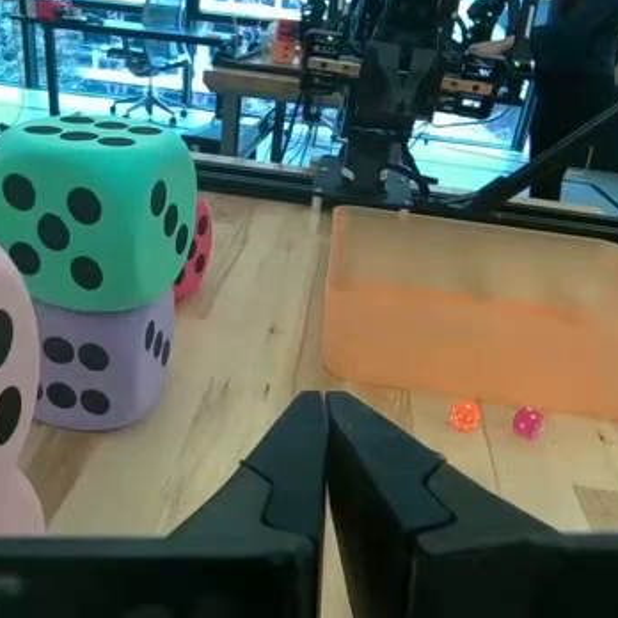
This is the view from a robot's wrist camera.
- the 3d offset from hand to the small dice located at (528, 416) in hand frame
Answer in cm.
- Right: 14.6 centimeters, then down: 13.3 centimeters, then forward: 21.8 centimeters
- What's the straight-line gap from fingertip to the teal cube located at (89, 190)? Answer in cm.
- About 17.8 centimeters
